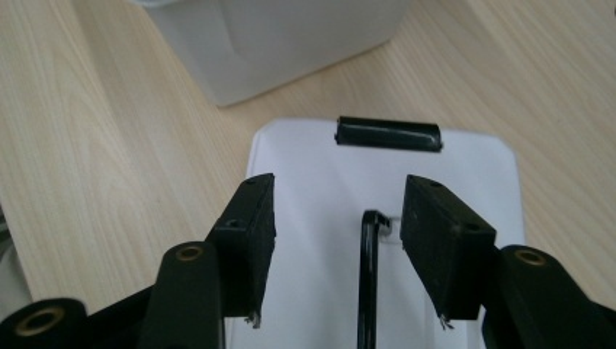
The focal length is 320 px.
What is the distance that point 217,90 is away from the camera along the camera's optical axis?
206 mm

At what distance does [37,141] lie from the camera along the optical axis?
225mm

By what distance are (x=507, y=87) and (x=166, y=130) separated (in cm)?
26.7

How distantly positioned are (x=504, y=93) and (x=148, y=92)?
27.8 cm

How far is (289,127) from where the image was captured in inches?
8.12

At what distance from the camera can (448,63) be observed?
0.832ft

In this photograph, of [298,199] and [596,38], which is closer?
[298,199]

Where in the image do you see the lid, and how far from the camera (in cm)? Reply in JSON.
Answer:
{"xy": [320, 189], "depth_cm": 19.9}

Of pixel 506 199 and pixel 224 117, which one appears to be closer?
pixel 506 199

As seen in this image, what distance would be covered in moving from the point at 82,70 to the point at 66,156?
0.069m

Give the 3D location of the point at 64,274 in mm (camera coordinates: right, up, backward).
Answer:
(-159, -65, -206)

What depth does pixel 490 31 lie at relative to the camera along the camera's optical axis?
262 millimetres

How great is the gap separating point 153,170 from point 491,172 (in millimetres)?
231

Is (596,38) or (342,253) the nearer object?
(342,253)

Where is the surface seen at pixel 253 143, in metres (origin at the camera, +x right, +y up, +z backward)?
(-0.036, 0.022, -0.212)

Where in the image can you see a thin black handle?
(369, 277)

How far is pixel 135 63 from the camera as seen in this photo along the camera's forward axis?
244 millimetres

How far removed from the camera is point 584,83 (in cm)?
25.4

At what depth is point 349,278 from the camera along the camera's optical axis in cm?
20.5
